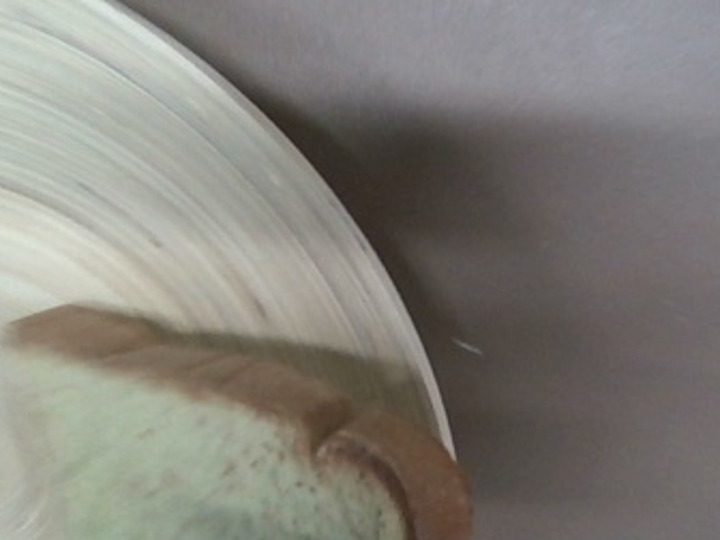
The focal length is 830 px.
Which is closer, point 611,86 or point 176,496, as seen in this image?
point 176,496

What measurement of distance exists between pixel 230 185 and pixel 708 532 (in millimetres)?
169

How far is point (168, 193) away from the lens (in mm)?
208

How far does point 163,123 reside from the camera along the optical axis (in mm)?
203

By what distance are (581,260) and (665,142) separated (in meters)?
0.038

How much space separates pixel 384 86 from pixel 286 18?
3.0 cm

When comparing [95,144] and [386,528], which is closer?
[386,528]

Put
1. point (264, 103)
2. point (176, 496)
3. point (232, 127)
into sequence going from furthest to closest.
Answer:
point (264, 103) → point (232, 127) → point (176, 496)

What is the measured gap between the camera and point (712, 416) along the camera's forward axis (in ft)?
0.737

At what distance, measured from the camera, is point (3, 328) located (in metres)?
0.236

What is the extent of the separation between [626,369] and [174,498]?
125mm

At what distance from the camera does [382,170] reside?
22.5cm

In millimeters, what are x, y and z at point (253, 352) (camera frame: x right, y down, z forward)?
(-27, 21, 217)

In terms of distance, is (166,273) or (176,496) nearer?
(176,496)

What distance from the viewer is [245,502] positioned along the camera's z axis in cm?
16.8

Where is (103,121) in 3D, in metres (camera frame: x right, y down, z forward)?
(-0.059, -0.034, 0.204)

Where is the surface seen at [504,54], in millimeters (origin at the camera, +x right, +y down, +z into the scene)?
(37, -55, 212)

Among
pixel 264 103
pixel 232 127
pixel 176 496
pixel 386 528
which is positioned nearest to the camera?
pixel 386 528

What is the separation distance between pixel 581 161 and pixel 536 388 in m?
0.065

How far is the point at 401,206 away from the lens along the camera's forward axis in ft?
0.741

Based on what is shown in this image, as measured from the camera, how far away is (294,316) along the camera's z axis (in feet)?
0.695

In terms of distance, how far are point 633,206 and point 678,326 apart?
36 millimetres

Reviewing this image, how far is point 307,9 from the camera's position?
0.718 ft
